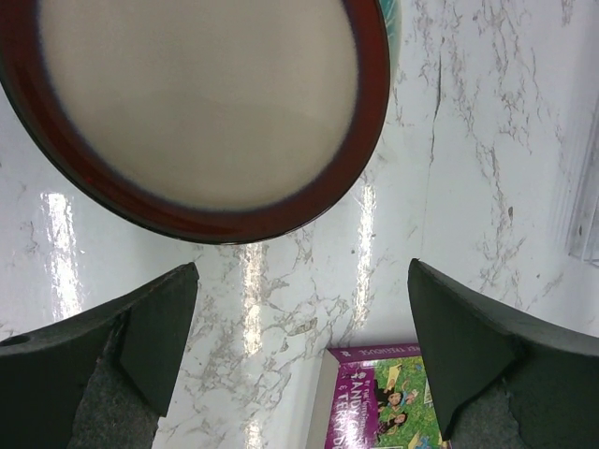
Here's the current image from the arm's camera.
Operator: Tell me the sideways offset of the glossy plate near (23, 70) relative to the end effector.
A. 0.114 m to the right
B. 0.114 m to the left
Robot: B.
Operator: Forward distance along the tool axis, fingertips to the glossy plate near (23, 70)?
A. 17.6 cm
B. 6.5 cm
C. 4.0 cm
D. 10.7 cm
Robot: B.
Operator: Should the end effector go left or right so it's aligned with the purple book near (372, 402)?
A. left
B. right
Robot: B.
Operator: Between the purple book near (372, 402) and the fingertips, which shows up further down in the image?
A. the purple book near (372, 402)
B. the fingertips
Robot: A.
